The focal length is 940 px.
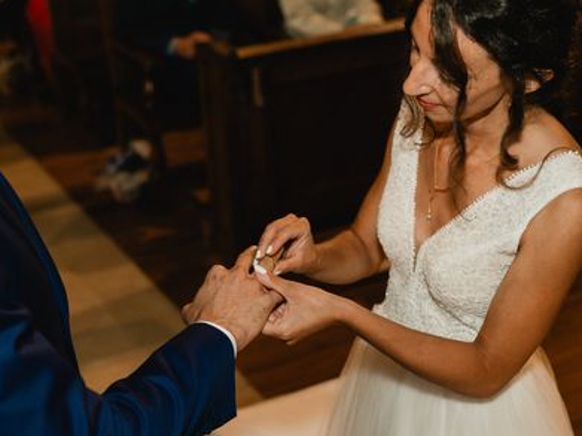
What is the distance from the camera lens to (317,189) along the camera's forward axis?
15.1ft

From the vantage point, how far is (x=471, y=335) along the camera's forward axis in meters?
1.93

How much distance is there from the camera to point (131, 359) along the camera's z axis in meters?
3.88

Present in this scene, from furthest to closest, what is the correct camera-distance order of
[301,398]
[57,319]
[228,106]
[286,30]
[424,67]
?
[286,30] → [228,106] → [301,398] → [424,67] → [57,319]

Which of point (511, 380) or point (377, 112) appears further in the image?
point (377, 112)

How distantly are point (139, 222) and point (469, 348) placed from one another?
143 inches

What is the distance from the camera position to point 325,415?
2.54 m

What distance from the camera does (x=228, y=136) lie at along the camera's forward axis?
4.41 meters

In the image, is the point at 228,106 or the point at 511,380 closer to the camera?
the point at 511,380

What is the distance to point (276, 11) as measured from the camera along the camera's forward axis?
582cm

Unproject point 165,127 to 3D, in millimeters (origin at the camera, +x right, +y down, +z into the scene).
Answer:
(-733, -531, 5539)

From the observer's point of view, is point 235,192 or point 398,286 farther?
point 235,192

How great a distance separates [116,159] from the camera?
5.55m

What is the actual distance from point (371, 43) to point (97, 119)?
8.67 feet

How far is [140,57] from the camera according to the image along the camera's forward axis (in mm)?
5327

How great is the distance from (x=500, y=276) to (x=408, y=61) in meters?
0.45

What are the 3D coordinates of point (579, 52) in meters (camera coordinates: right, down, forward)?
(0.53, -0.30, 1.77)

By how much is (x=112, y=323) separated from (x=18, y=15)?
4.12 metres

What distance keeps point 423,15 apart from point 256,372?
2254mm

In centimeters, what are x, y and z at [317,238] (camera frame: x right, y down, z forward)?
(13, 10, 466)

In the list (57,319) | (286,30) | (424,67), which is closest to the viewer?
(57,319)

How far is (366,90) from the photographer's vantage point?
4.59 m

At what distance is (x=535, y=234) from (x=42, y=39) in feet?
19.9
